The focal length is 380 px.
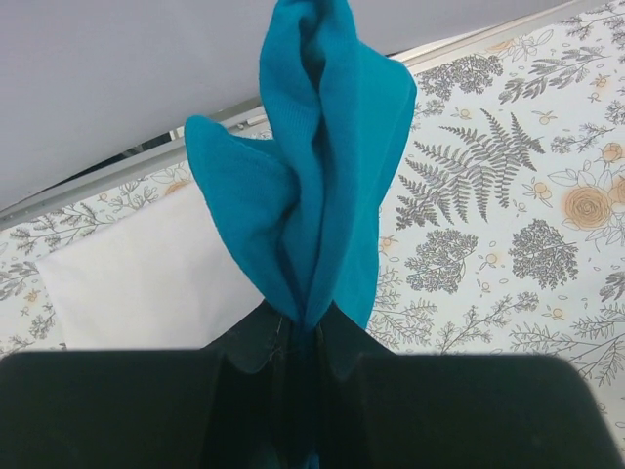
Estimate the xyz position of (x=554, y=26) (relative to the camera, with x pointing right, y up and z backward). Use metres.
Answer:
(0.246, 0.208, -0.373)

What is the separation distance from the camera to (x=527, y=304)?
0.34 m

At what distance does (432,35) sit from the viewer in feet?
1.23

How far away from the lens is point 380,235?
0.36 m

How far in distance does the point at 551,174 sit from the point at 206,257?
1.099 ft

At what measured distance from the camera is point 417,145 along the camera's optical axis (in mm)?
373

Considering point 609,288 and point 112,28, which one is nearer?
point 112,28

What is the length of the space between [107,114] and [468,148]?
0.33 m

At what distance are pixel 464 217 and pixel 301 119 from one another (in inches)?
11.42

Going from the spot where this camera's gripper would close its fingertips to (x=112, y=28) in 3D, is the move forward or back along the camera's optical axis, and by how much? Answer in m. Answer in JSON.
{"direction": "forward", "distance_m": 0.100}

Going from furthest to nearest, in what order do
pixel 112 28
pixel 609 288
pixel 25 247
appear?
1. pixel 25 247
2. pixel 609 288
3. pixel 112 28

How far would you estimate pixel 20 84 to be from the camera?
0.875ft

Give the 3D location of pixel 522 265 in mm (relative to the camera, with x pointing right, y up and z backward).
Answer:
(198, -25, -345)

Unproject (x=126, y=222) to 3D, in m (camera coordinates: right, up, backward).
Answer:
(-0.183, 0.016, -0.392)

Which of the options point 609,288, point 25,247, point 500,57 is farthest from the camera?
point 25,247

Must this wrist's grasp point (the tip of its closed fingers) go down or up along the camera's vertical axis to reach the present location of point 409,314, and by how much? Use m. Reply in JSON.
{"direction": "down", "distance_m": 0.052}

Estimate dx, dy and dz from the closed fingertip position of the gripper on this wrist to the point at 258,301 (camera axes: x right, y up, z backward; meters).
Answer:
(-0.042, -0.041, -0.210)

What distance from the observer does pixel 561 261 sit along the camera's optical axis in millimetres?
341

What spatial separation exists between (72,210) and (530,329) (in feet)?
1.55

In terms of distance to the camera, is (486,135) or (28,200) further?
(28,200)

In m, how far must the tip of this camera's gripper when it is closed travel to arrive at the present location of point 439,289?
0.24

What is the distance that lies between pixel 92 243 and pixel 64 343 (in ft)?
0.35

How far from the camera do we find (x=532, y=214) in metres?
0.35

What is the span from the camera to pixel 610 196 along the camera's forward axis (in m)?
0.34

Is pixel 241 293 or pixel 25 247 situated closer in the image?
pixel 241 293

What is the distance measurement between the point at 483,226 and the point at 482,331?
0.10 meters

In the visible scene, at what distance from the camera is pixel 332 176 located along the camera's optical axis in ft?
0.36
